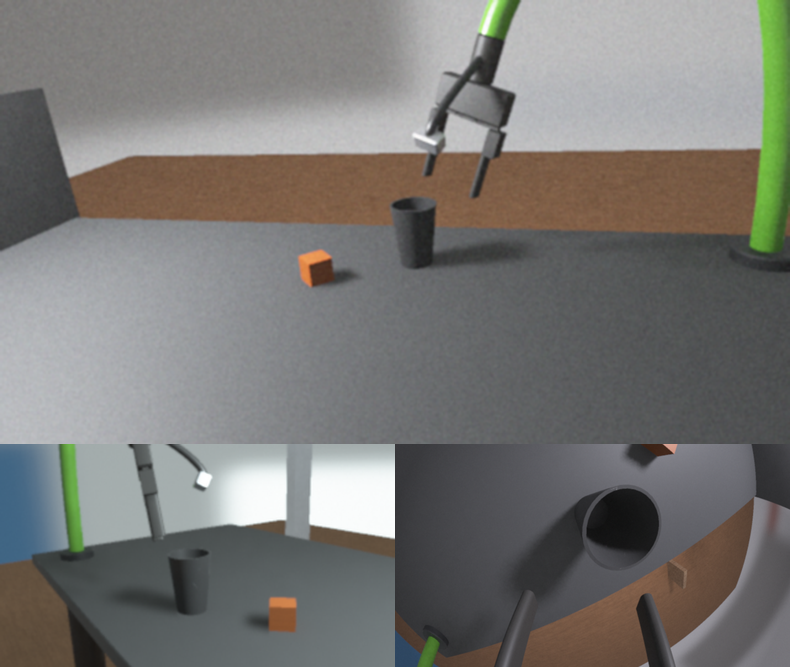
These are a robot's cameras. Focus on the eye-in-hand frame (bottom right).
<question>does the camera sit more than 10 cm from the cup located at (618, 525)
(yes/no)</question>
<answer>Yes.</answer>
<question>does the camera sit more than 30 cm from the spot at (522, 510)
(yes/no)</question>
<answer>No.</answer>
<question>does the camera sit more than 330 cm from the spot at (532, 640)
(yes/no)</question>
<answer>No.</answer>
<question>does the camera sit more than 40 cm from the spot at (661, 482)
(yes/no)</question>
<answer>No.</answer>
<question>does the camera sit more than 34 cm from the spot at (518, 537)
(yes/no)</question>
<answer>No.</answer>
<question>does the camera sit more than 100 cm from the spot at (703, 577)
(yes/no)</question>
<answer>Yes.</answer>
